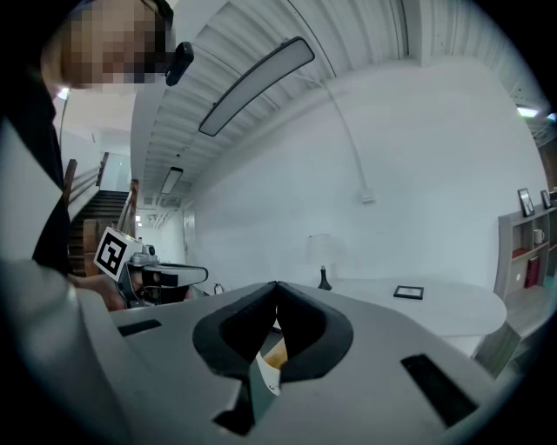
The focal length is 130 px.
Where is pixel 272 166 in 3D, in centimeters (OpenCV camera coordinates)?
(-5.1, -54.9, 132.2)

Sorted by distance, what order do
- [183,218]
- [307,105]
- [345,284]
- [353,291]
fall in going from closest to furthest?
[353,291] → [345,284] → [307,105] → [183,218]

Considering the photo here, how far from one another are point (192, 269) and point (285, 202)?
1.094 metres

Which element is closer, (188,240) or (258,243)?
(258,243)

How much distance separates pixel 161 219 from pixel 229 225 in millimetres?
3455

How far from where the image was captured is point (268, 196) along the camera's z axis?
1.347 m

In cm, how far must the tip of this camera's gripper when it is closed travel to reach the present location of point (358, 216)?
93.1

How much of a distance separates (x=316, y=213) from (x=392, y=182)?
0.603 metres

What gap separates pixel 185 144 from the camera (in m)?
1.615

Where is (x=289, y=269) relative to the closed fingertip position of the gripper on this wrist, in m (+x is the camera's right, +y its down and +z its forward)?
(0.116, 0.426, 1.069)

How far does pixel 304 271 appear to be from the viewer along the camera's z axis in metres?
1.083

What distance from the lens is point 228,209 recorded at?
1.804 metres

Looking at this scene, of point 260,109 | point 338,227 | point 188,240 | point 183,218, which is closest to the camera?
point 338,227

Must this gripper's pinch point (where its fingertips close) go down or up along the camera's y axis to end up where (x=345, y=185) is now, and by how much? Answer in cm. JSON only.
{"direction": "up", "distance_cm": 29.9}

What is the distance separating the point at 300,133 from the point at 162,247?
4766mm

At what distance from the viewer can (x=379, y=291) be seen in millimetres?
580

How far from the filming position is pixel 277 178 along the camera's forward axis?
128.1cm

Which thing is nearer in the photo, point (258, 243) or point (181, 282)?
point (181, 282)

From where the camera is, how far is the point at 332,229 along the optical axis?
37.38 inches

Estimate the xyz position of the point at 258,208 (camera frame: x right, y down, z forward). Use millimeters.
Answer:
(-206, -116, 1427)

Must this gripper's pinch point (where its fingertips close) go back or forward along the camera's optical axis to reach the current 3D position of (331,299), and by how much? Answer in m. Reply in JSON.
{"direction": "back", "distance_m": 0.032}

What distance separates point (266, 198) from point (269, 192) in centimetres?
7.0

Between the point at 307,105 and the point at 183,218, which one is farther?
the point at 183,218

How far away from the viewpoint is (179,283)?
14.6 centimetres

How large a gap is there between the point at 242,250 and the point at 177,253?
3.181 metres

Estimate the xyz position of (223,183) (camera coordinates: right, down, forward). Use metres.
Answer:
(-0.847, -0.543, 1.923)

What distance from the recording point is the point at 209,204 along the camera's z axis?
7.245 feet
